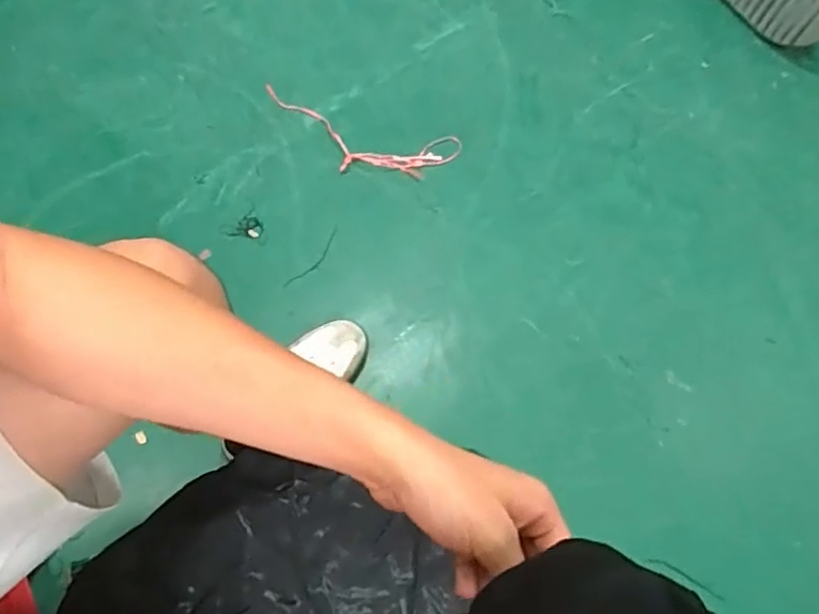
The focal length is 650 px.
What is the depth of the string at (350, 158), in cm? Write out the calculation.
Edges: (267, 94), (461, 149)
Actual size ≈ 35.9 cm
Size in the image = √((461 - 267)² + (149 - 94)²) = 202 px
Depth = focal length × actual size / size in the image = 650 × 35.9 / 202 = 115.5 cm
